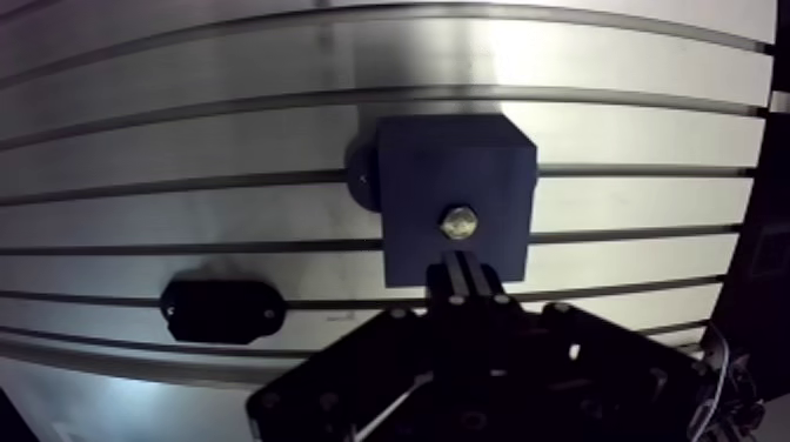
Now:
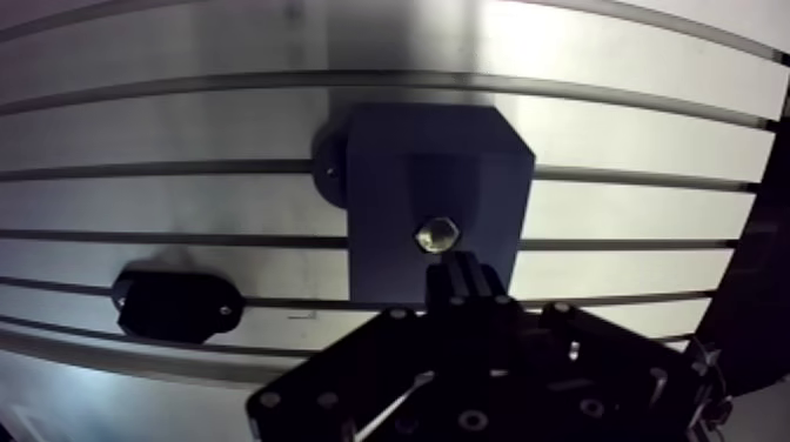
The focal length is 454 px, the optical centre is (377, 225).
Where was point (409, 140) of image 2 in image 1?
[430, 142]
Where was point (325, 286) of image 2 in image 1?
[362, 286]
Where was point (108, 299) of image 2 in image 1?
[157, 310]
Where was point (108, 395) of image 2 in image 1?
[152, 406]
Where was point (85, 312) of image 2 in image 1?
[132, 324]
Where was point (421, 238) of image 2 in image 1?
[445, 227]
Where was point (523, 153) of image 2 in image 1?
[527, 145]
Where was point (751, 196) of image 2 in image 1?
[749, 181]
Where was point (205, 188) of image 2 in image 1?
[249, 200]
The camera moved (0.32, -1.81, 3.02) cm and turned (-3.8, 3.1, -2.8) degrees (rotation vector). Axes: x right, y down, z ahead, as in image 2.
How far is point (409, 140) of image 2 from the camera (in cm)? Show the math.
Match in image 1: (430, 142)
Lens distortion: small
With the camera's turn undone = (430, 142) rotated by (3.8, -3.1, 2.8) degrees = (411, 113)
Disparity in y = 113 − 140 = -27 px
Pixels from centre = 113 − 225 = -112 px
Depth = (focal length × move down − pixels from centre × move ahead) / disparity = (454 × (-1.81) − (-112) × 3.02) / (-27) = (-821.74 − (-338.24)) / (-27) = -483.5 / (-27) = 17.9 cm
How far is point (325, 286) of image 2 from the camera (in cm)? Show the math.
Match in image 1: (362, 286)
Lens distortion: small
With the camera's turn undone = (362, 286) rotated by (3.8, -3.1, 2.8) degrees = (335, 254)
Disparity in y = 254 − 286 = -32 px
Pixels from centre = 254 − 225 = 29 px
Depth = (focal length × move down − pixels from centre × move ahead) / disparity = (454 × (-1.81) − 29 × 3.02) / (-32) = (-821.74 − 87.58) / (-32) = -909.32 / (-32) = 28.4 cm
